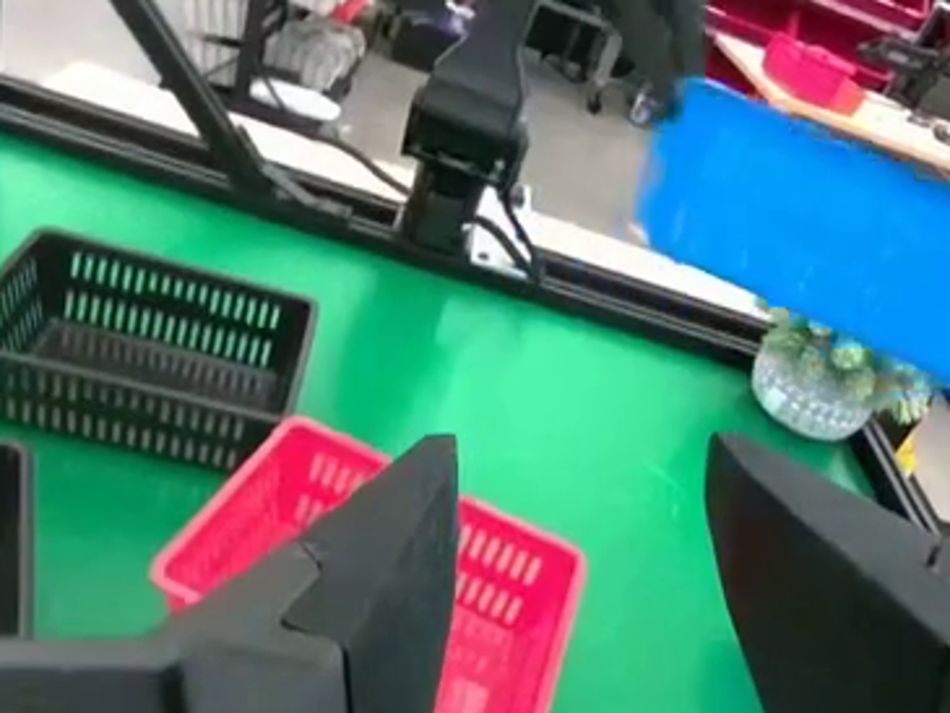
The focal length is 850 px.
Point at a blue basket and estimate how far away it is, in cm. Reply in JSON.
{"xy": [784, 209], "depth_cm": 27.8}
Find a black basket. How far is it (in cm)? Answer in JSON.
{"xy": [128, 352], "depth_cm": 46.6}
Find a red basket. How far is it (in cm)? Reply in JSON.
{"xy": [308, 464], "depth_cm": 39.0}
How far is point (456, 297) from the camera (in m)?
0.64
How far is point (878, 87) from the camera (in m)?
3.00
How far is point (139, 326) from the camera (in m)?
0.47
